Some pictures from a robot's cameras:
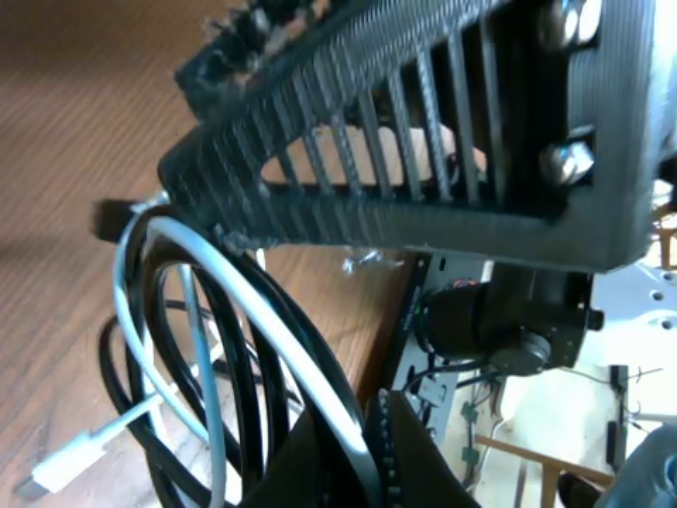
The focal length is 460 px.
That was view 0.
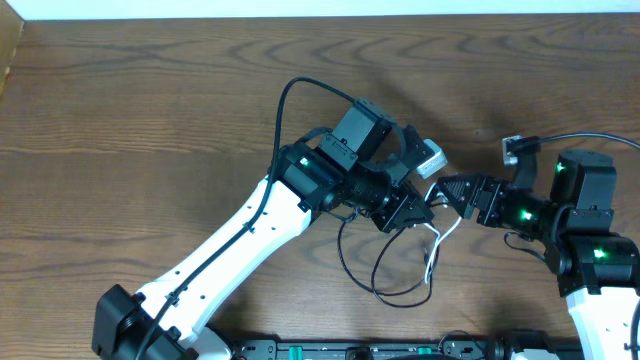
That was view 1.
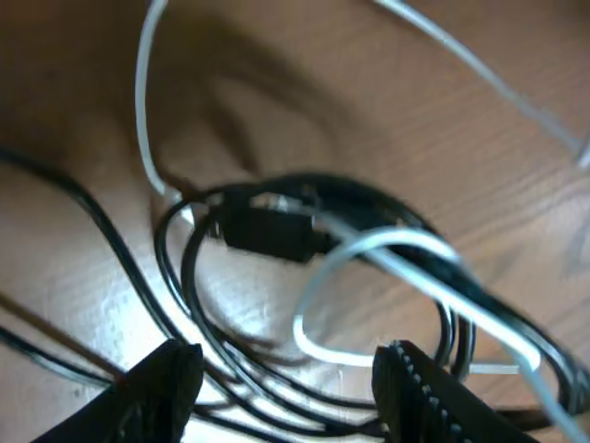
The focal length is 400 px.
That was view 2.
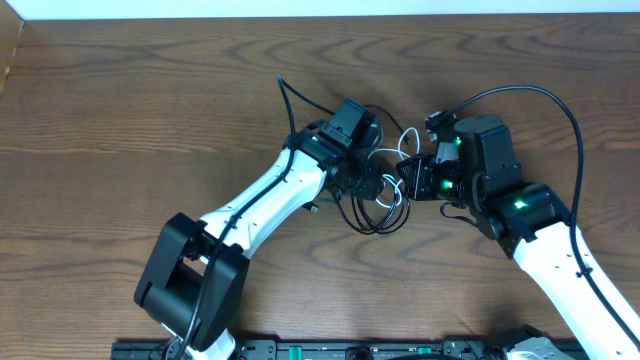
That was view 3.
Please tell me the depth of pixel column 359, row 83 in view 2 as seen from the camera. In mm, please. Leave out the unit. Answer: 178
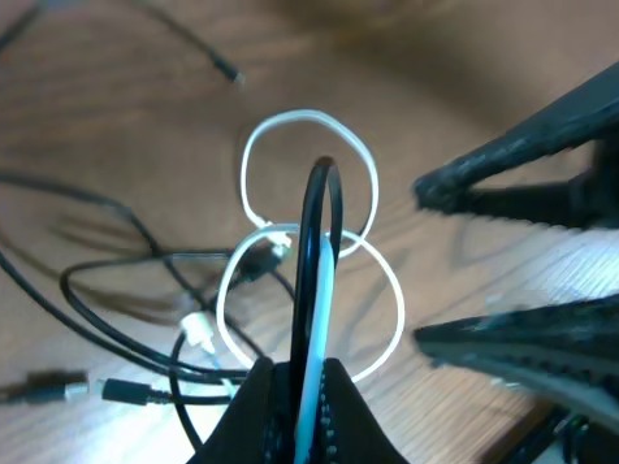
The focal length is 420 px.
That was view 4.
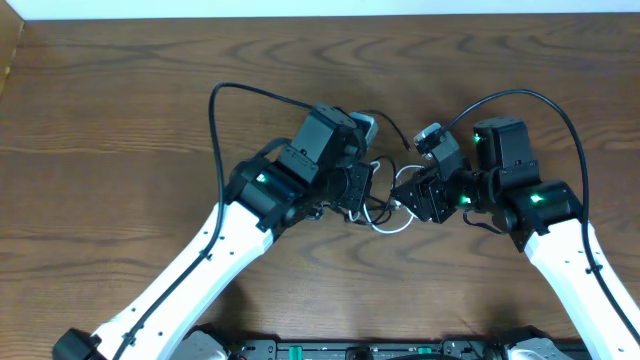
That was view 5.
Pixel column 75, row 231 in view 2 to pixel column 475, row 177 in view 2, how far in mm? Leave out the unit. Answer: 192
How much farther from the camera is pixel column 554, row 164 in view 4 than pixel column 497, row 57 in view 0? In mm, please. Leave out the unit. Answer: 373
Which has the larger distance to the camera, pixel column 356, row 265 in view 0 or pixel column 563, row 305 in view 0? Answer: pixel column 356, row 265 in view 0
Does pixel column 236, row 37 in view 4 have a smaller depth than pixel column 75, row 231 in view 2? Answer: No.
